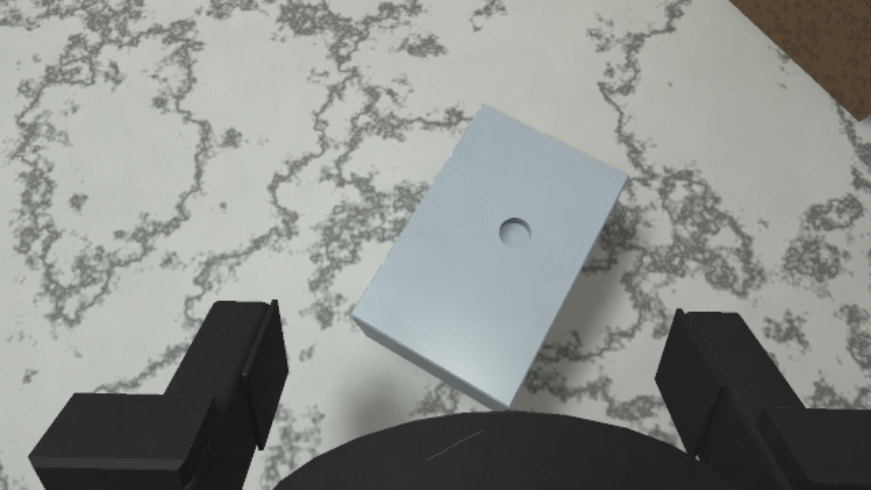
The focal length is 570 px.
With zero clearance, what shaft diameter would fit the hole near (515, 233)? About 0.9 cm.
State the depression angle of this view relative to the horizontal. About 72°.
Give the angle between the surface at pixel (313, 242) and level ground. About 0°.
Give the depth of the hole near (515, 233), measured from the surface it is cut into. About 0.4 cm.
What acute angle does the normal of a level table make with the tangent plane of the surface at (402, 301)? About 90°.
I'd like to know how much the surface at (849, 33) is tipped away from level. About 90°.
